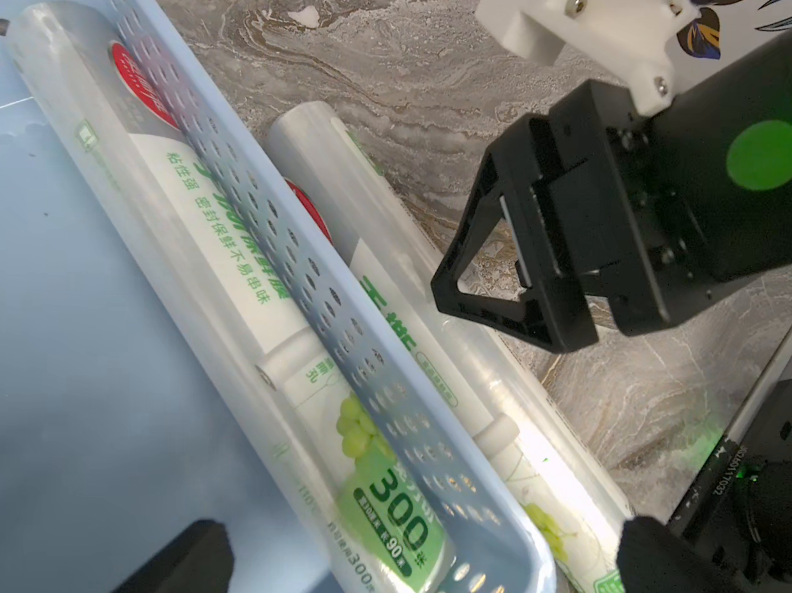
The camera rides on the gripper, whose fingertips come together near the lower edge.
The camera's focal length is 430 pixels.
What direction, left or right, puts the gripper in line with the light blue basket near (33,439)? left
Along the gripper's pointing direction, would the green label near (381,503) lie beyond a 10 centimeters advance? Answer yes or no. no
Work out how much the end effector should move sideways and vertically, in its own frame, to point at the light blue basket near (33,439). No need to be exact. left 17 centimeters and down 4 centimeters
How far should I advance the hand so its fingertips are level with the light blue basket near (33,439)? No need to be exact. 8 centimeters
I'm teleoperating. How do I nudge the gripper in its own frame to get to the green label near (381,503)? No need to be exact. left 2 centimeters, down 6 centimeters and forward 6 centimeters
